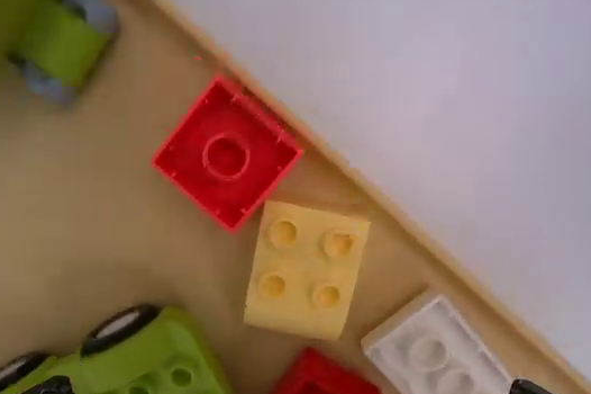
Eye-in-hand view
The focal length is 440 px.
Operator: Scanning this photo from top to bottom, which of the pale yellow two-by-two block @ (306, 269) or the upturned red block @ (228, 154) do you reach last?
Robot: the pale yellow two-by-two block
Operator: Which of the pale yellow two-by-two block @ (306, 269) or the upturned red block @ (228, 154) survives longer if the picture is cropped downward from its top?
Robot: the pale yellow two-by-two block
